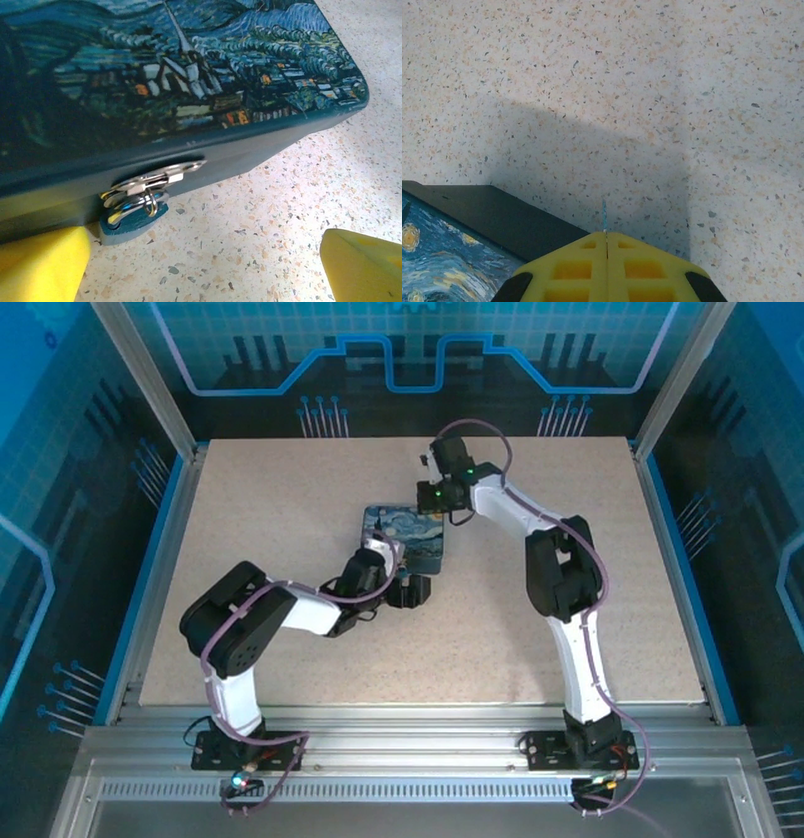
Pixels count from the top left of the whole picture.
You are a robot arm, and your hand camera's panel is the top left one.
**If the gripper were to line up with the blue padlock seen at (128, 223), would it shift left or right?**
Hmm, left.

